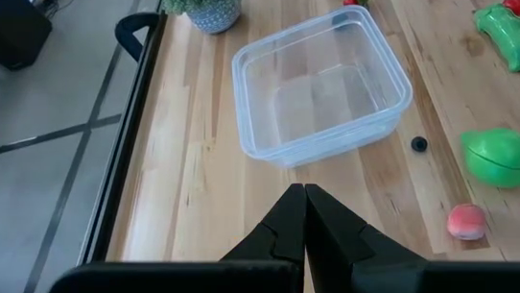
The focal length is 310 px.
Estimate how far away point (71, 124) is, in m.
2.259
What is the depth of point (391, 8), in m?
0.427
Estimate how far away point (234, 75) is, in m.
0.357
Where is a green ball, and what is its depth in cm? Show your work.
Pixel: (501, 156)
Edge pixels: (497, 129), (504, 186)
Span in pixels = √((504 - 497)² + (186 - 129)²) = 57 px
True span ≈ 4.7 cm
Distance = focal length × true span / span in pixels = 310 × 4.7 / 57 = 25.6 cm
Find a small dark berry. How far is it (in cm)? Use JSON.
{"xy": [419, 142], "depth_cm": 30.8}
